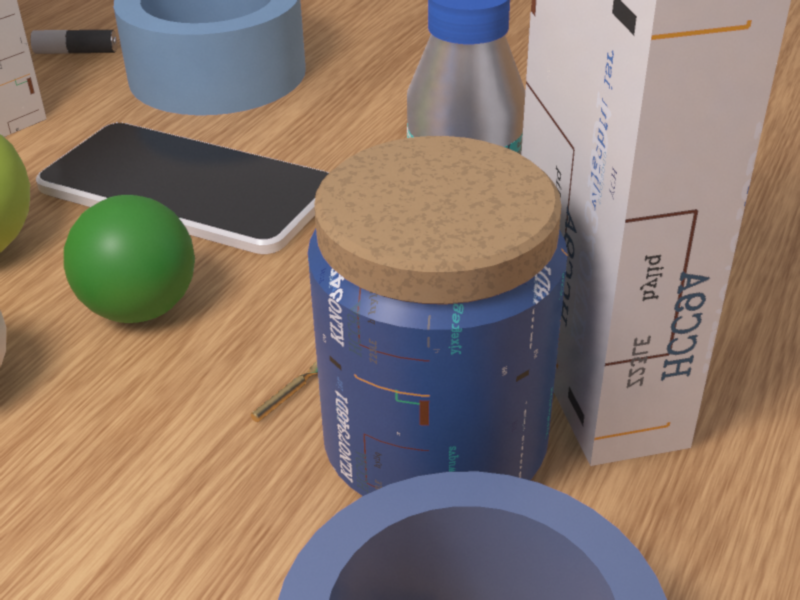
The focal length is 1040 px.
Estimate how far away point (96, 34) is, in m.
0.642
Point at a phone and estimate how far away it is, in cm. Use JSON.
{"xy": [191, 184], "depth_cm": 51.2}
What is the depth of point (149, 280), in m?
0.411
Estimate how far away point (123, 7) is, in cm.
58.7
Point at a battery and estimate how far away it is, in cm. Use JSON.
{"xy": [73, 41], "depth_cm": 64.2}
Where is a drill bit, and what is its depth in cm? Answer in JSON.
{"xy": [283, 394], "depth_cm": 39.9}
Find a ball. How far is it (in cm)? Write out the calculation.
Location: (129, 258)
Edges: (63, 259), (194, 259)
Span in the image = 194 - 63 = 131 px
Real span: about 5.1 cm
Depth = focal length * real span / span in the image = 1040 * 5.1 / 131 = 40.5 cm
